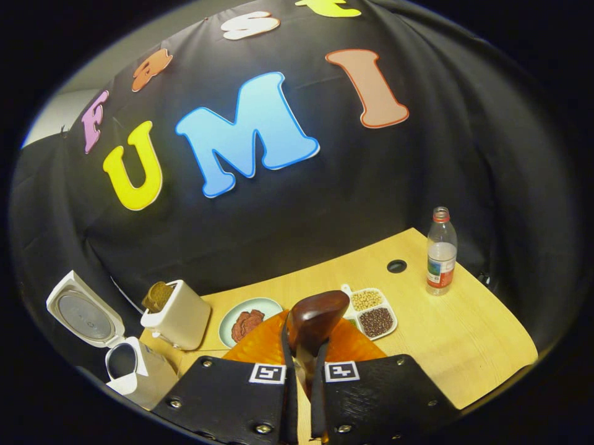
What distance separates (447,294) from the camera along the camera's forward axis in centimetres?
30.8

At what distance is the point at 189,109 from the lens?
40.4 cm

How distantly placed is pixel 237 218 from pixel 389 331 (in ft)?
1.562

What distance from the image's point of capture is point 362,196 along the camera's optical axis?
0.484 metres

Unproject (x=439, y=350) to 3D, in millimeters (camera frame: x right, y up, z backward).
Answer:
(256, -263, -211)

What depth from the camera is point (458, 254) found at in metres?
0.525

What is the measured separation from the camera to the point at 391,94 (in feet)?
1.171

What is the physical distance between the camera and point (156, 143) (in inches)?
17.29

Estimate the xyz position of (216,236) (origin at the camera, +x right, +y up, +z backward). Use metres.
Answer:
(-0.233, -0.045, -0.541)

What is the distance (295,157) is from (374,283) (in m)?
0.392

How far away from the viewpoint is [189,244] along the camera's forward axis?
1.816 ft

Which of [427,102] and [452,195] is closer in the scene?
[427,102]

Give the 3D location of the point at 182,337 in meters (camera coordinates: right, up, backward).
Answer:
(-0.310, -0.344, -0.376)

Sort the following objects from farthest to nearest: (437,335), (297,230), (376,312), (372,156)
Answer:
(297,230), (372,156), (376,312), (437,335)

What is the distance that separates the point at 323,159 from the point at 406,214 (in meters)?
0.294

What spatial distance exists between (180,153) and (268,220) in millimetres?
335

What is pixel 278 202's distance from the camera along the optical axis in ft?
1.626

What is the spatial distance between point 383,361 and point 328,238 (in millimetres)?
482

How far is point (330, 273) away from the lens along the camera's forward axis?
1.739 feet

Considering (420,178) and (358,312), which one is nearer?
(358,312)

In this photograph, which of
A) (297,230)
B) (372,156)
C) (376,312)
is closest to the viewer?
(376,312)

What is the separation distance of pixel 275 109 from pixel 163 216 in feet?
1.575

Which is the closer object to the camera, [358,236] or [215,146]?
[215,146]
